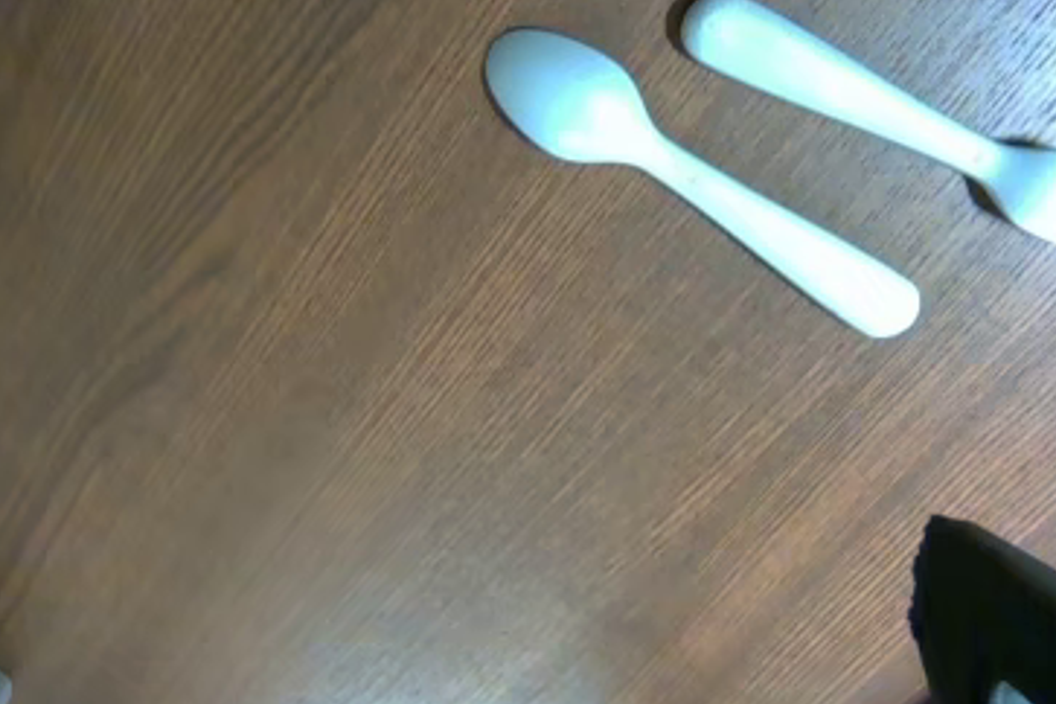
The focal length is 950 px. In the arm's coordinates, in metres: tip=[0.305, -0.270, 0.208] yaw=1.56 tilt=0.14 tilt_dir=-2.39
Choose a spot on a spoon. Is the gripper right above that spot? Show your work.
Spoon: pixel (565, 91)
Going straight down, the gripper lands at: (481, 124)
Offset right in the image ~ 0.026 m
Offset up in the image ~ 0.012 m
Image right, in the arm's axes = (cos(yaw), sin(yaw)) = (cos(1.56), sin(1.56)) = (0.011, 1.000)
Image up, in the arm's axes = (-sin(yaw), cos(yaw)) = (-1.000, 0.011)
Move = offset right * image right + offset up * image up = 0.026 * (0.011, 1.000) + 0.012 * (-1.000, 0.011) = (-0.012, 0.026) m
Target = tip + move = (0.305, -0.270) + (-0.012, 0.026) = (0.293, -0.244) m
Length of the move = sqrt((-0.012)**2 + 0.026**2) = 0.029 m
Lined up (within 0.02 m)? 0.029 >= 0.02, so no
